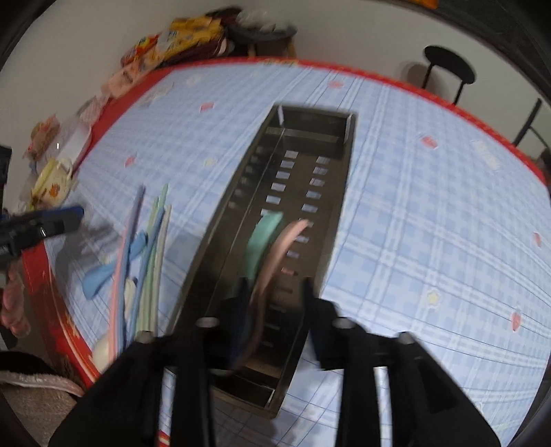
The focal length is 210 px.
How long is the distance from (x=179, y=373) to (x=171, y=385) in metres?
0.156

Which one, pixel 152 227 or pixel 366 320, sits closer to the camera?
pixel 366 320

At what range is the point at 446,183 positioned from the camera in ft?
0.618

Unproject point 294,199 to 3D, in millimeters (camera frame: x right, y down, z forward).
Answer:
(20, -28, 206)

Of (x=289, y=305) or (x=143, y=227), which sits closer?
(x=289, y=305)

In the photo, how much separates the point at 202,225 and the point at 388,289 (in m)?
0.188

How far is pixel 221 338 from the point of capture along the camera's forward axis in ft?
0.252

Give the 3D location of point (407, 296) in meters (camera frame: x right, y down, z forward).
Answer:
(0.115, 0.059, 0.152)

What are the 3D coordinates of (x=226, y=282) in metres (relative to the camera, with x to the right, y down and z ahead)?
(-0.043, 0.048, 0.181)

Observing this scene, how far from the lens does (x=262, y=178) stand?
222 mm

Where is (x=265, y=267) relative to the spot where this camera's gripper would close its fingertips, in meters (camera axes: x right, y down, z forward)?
(-0.008, -0.006, 0.036)

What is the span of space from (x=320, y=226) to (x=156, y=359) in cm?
16.4

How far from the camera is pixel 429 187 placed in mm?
190

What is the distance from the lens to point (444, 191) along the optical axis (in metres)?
0.185

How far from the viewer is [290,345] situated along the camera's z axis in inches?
5.97

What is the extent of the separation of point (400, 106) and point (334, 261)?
0.279 meters

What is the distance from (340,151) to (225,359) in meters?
0.228

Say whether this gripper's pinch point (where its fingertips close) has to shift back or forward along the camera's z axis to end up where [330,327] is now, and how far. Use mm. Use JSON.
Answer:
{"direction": "back", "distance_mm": 50}

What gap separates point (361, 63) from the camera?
0.770m

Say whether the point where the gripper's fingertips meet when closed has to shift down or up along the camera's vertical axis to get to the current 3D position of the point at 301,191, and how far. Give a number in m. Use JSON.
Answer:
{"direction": "up", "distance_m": 0.073}

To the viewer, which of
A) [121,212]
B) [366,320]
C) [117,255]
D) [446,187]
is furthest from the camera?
[121,212]

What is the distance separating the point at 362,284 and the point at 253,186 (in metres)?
0.138

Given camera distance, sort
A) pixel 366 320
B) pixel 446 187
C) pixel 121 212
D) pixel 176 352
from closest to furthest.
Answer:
pixel 176 352 < pixel 366 320 < pixel 446 187 < pixel 121 212

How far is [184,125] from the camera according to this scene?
0.296 meters

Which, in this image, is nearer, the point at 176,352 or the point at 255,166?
the point at 176,352

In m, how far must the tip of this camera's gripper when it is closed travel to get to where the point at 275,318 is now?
0.049

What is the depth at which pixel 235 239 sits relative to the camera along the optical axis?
0.642 feet
